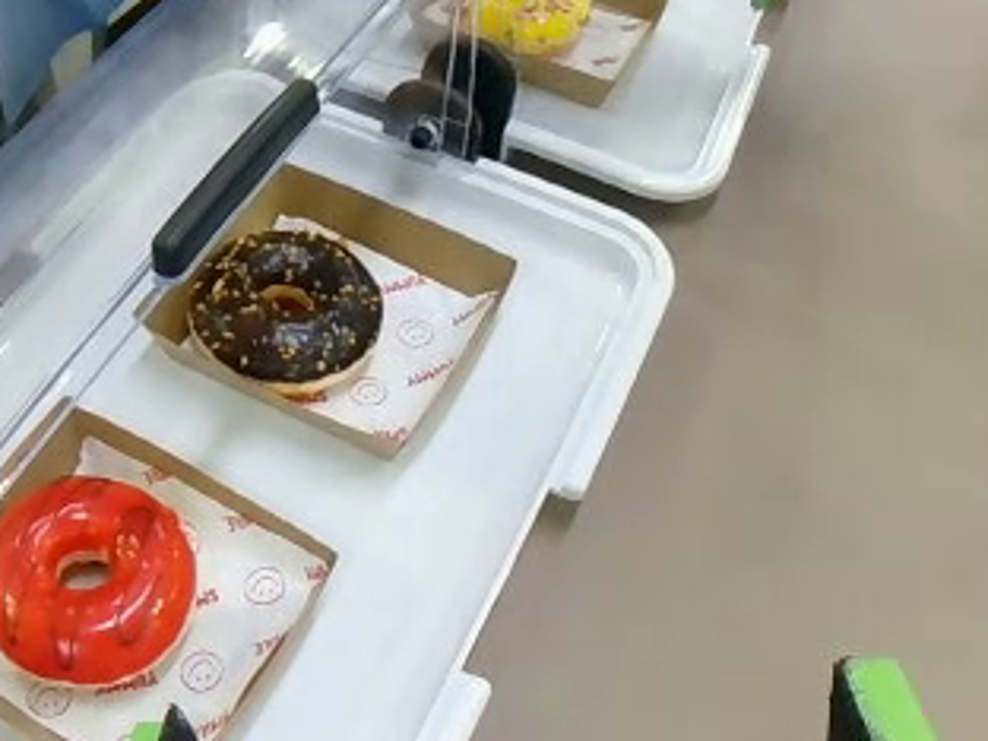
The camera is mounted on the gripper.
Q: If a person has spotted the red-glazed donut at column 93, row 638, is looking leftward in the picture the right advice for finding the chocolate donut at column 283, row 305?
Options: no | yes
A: no
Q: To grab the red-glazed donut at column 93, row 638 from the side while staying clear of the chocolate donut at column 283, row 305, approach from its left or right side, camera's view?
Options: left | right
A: left
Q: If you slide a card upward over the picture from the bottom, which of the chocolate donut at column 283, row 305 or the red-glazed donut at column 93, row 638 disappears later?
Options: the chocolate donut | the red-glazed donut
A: the chocolate donut
